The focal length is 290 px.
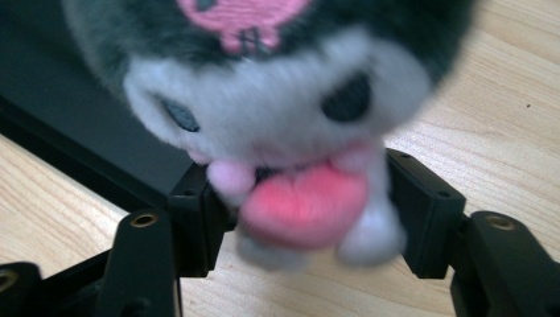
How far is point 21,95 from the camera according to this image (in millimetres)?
187

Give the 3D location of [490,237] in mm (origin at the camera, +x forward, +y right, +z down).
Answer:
(62, 46, 17)

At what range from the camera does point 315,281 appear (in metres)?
0.159

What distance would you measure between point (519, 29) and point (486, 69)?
33 millimetres

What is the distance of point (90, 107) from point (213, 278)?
132mm

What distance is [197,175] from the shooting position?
8.4 centimetres

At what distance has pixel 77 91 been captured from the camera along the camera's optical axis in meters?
0.184

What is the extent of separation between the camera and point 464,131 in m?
0.166

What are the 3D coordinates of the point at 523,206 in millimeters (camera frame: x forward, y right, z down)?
(158, 135, 27)

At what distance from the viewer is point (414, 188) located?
80mm

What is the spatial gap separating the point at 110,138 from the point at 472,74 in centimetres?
22.4

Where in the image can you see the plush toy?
(278, 99)

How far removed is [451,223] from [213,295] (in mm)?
134

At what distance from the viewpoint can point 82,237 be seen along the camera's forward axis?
0.172m

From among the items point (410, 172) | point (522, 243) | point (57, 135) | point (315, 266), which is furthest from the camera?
point (57, 135)

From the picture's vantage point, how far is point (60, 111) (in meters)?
0.184

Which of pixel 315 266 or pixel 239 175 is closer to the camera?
pixel 239 175

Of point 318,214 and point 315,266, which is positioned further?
point 315,266
